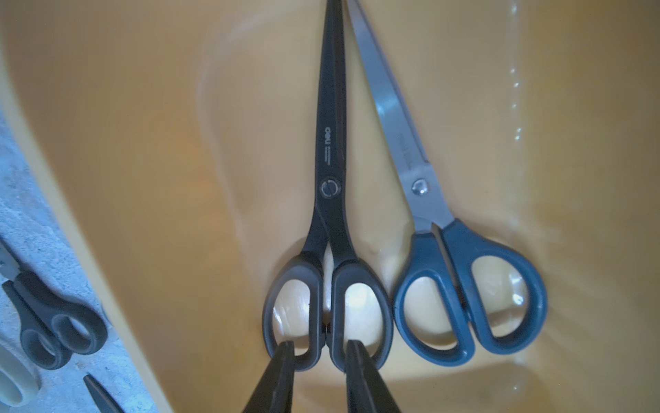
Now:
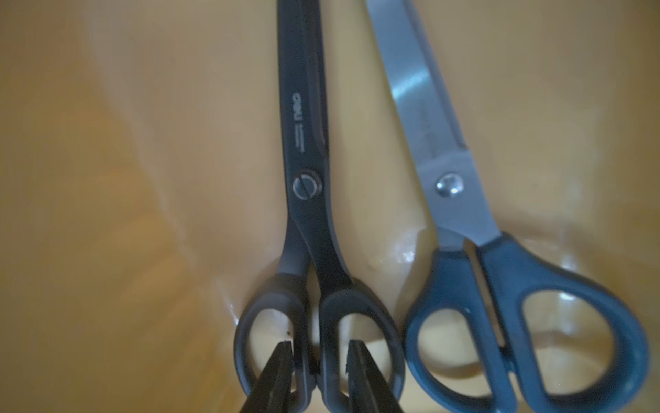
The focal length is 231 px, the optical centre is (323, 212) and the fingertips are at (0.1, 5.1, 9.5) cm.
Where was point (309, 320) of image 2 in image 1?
[324, 288]
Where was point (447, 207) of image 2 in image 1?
[419, 202]
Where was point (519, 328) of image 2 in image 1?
[471, 284]
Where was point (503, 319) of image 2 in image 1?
[460, 280]
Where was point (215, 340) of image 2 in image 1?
[254, 306]
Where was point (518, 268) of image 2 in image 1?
[466, 241]
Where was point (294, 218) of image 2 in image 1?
[318, 209]
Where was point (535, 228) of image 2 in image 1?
[485, 225]
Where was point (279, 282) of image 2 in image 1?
[303, 257]
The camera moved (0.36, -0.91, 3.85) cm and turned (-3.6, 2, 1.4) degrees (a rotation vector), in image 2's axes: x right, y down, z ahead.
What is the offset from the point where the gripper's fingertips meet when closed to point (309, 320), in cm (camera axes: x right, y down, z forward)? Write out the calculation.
Match in image 1: (324, 288)
Lens distortion: small
Without the rotation = (324, 288) rotated by (3.6, -2, -1.4) degrees = (318, 272)
Disparity in y = 272 - 320 = -48 px
Pixels from centre = 272 - 212 = 60 px
Depth = (focal length × move down - pixels from centre × move ahead) / disparity = (231 × (-0.91) - 60 × 3.85) / (-48) = (-210.21 - 231) / (-48) = -441.21 / (-48) = 9.2 cm
Right of the camera ≈ -0.5 cm
Down from the camera ≈ 4.0 cm
From the fingertips = (right, down, depth) - fingertips = (-0.5, 4.0, 9.2) - (0.1, 5.1, 9.5) = (-0.6, -1.1, -0.3) cm
Between the fingers? maybe
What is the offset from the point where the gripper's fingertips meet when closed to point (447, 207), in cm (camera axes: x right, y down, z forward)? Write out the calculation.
Match in image 1: (419, 202)
Lens distortion: small
Without the rotation = (419, 202) rotated by (3.6, -2, -1.4) degrees = (410, 185)
Disparity in x = 410 - 447 = -37 px
Pixels from centre = 410 - 323 = 87 px
Depth = (focal length × move right - pixels from centre × move ahead) / disparity = (231 × 0.36 - 87 × 3.85) / (-37) = (83.16 - 334.95) / (-37) = -251.79 / (-37) = 6.8 cm
Right of the camera = (x - centre x) × depth / focal length = (447 - 323) × 6.8 / 231 = 3.7 cm
Down from the camera = (y - centre y) × depth / focal length = (207 - 212) × 6.8 / 231 = -0.1 cm
From the fingertips = (right, down, depth) - fingertips = (3.7, -0.1, 6.8) - (0.1, 5.1, 9.5) = (3.6, -5.2, -2.7) cm
Between the fingers? no
